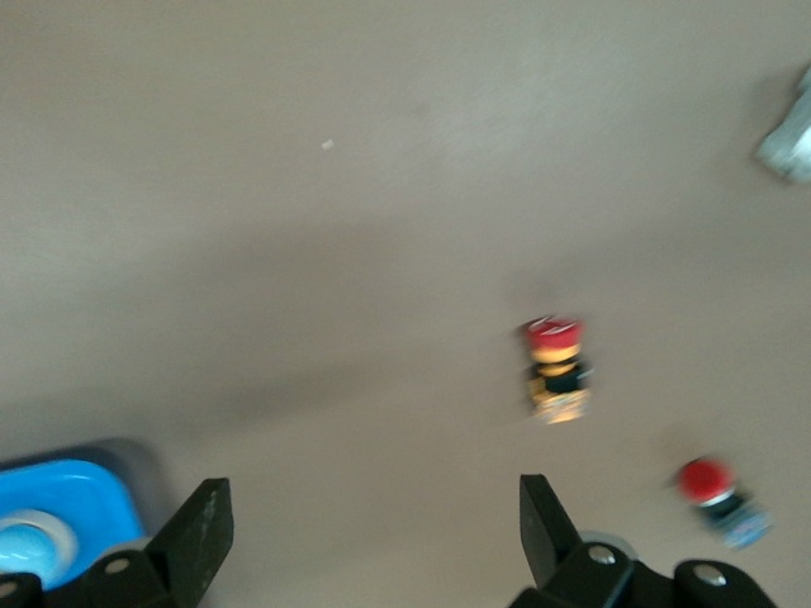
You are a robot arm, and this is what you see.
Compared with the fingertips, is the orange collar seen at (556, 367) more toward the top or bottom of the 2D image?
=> top
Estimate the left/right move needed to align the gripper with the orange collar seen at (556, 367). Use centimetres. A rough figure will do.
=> right 13
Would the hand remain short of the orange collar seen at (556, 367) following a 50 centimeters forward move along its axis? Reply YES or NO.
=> NO
